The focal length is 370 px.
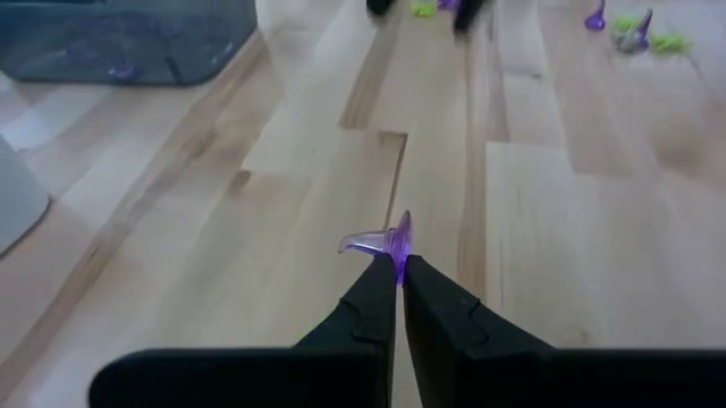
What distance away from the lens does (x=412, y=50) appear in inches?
10.99

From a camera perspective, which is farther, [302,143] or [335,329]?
[302,143]

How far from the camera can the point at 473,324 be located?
0.065 metres

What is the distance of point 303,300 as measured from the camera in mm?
147

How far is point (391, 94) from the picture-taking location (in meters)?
0.240

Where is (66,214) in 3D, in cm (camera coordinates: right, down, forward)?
(-15.2, 0.4, 18.5)

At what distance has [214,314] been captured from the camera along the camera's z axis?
0.474ft

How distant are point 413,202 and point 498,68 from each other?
0.140 m

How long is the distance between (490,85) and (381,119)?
0.080 meters

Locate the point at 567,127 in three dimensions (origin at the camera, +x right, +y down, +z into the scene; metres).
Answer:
(0.116, -0.046, 0.210)

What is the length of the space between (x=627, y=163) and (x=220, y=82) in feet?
0.854

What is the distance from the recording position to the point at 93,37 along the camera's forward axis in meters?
0.240

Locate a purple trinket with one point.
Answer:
[381, 239]

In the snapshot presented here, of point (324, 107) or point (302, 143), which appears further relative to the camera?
point (324, 107)

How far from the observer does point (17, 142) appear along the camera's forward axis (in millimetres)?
228

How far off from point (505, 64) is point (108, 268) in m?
0.268

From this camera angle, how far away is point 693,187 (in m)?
0.175
